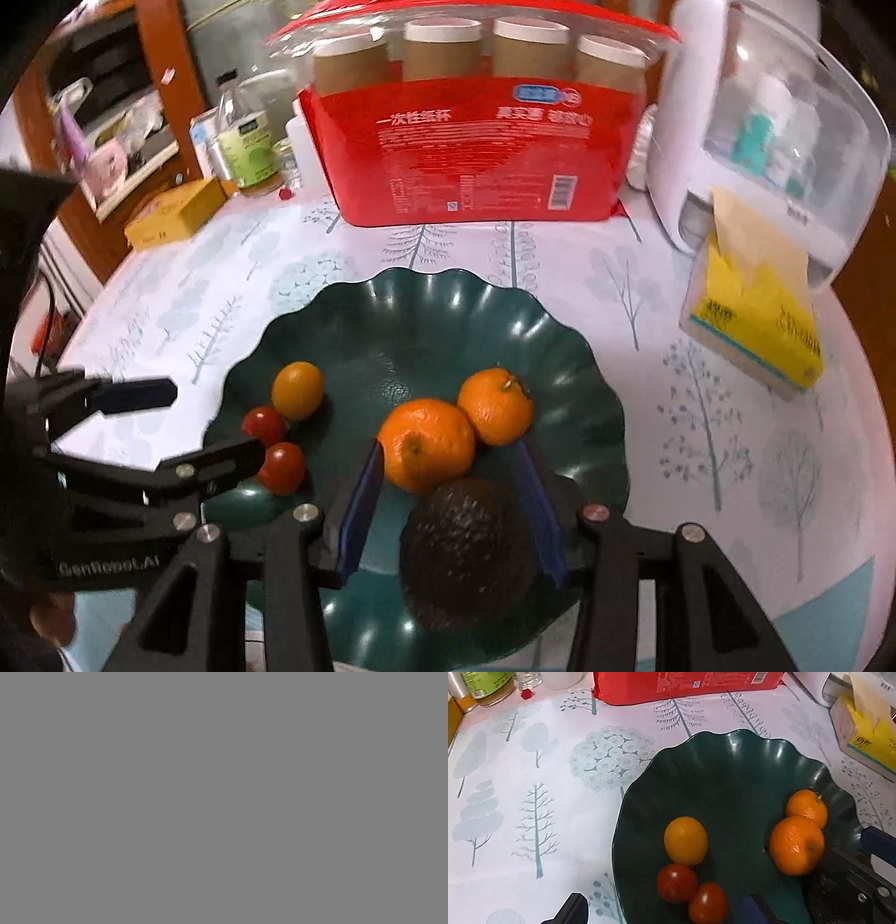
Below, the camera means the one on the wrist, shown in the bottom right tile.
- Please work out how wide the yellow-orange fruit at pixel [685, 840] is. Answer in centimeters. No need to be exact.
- 3 centimetres
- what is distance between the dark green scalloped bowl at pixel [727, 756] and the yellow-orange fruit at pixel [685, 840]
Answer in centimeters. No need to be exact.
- 10 centimetres
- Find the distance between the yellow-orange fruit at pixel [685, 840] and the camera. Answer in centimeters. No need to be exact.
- 16 centimetres
